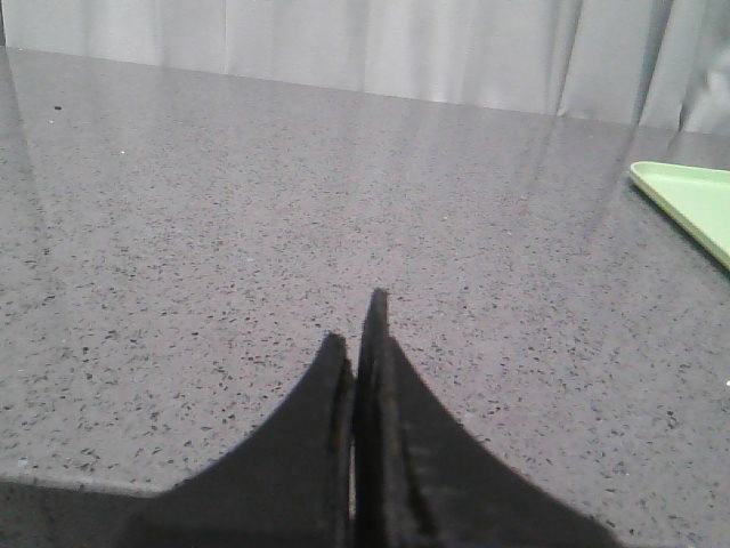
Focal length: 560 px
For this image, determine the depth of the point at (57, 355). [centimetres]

~22.3 centimetres

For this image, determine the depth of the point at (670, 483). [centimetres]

~19.7 centimetres

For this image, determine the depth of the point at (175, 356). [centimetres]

~22.9 centimetres

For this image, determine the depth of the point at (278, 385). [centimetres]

~22.0 centimetres

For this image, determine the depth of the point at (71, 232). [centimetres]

~31.5 centimetres

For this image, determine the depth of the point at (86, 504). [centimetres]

~17.1 centimetres

